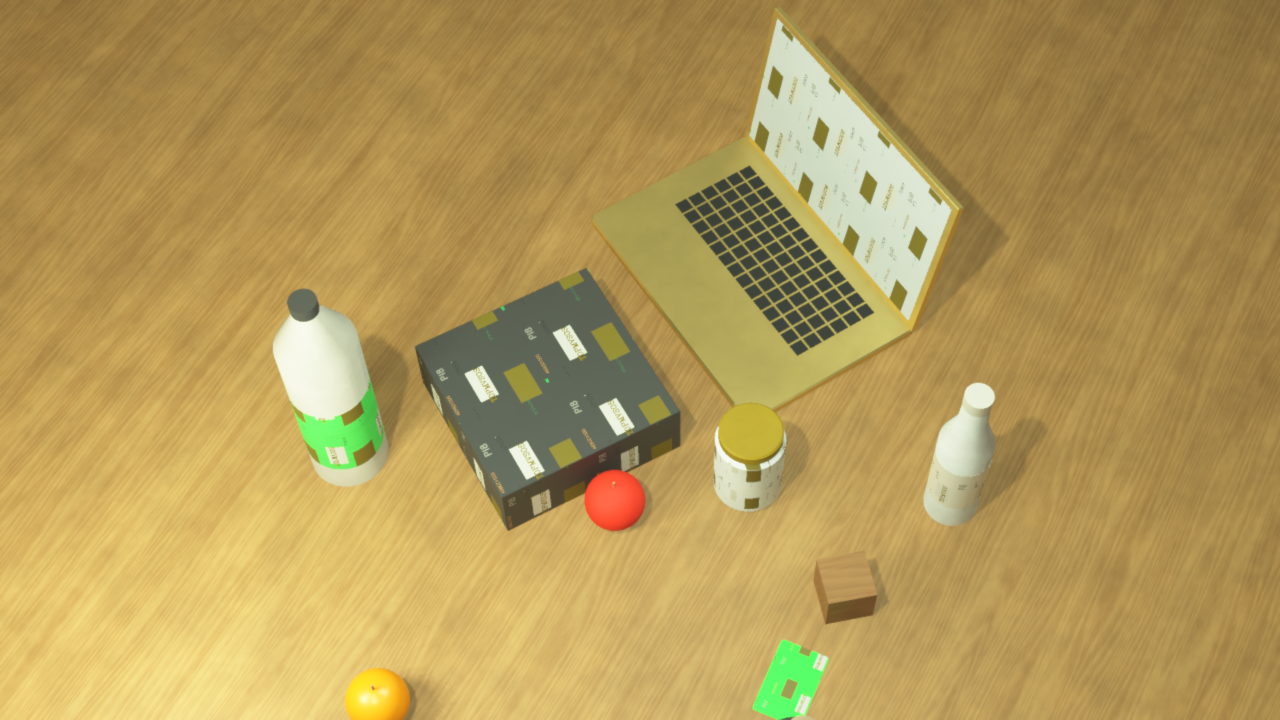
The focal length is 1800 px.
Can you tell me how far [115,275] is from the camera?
2.203 m

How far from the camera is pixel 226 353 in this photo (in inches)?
84.25

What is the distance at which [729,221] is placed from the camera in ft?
7.260

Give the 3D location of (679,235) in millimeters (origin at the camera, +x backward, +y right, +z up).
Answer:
(-2204, 48, 152)

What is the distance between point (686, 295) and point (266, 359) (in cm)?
50.4

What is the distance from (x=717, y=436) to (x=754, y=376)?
168 millimetres

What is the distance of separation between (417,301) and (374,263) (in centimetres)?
8.0

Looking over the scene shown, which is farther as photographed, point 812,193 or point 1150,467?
point 812,193

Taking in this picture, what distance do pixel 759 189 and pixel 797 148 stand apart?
8.0cm

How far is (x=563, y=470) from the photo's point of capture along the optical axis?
6.439 feet

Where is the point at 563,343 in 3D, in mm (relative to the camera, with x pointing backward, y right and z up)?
(-2043, -87, 19)

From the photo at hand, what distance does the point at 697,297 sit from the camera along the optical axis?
7.072 ft

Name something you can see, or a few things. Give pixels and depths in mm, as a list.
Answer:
- cube (845, 587): 1907 mm
- card (790, 681): 1908 mm

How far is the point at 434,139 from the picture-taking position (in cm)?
230.6

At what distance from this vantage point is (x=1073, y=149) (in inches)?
89.71

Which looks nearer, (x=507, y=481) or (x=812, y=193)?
(x=507, y=481)

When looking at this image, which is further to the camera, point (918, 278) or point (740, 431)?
point (918, 278)

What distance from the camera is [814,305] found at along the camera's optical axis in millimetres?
2145
